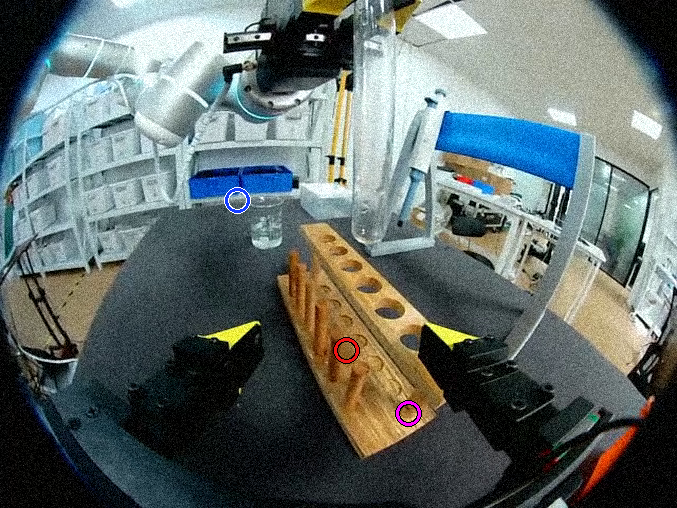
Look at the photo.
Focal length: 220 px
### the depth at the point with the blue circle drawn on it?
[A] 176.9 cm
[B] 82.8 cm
[A]

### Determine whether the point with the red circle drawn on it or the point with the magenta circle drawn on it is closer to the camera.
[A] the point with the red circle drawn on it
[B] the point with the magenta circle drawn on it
[B]

